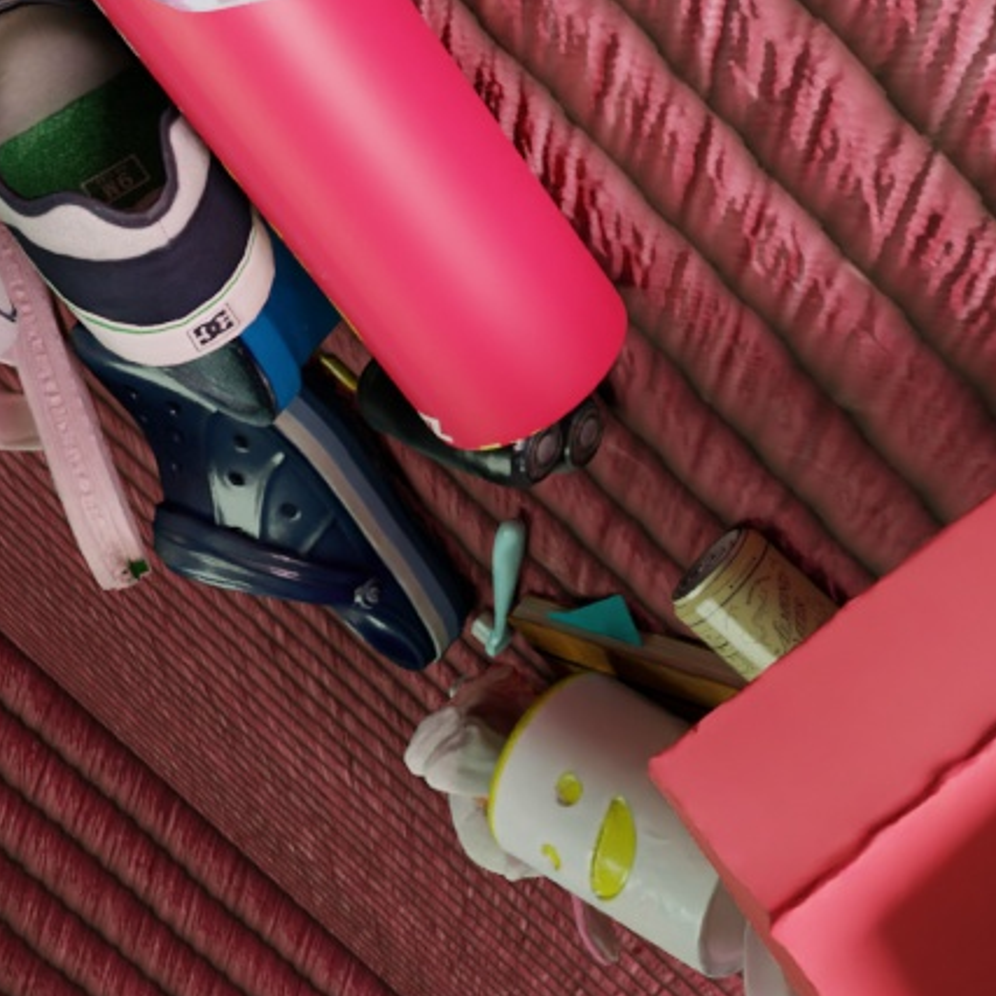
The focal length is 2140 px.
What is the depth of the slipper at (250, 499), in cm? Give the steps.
Edge pixels: (73, 332), (462, 634)
Actual span across the view ≈ 21.5 cm
Span in the image = √((462 − 73)² + (634 − 332)²) = 492 px
Distance from the camera = focal length × actual span ÷ span in the image = 2140 × 21.5 ÷ 492 = 93.5 cm
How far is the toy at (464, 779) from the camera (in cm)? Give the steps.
Edge pixels: (505, 662), (598, 964)
Actual span across the view ≈ 14.5 cm
Span in the image = √((598 − 505)² + (964 − 662)²) = 316 px
Distance from the camera = focal length × actual span ÷ span in the image = 2140 × 14.5 ÷ 316 = 98.2 cm
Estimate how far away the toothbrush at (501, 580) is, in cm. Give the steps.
Edge pixels: (516, 516), (485, 656)
Actual span across the view ≈ 6.2 cm
Span in the image = √((516 − 485)² + (656 − 516)²) = 143 px
Distance from the camera = focal length × actual span ÷ span in the image = 2140 × 6.2 ÷ 143 = 92.8 cm
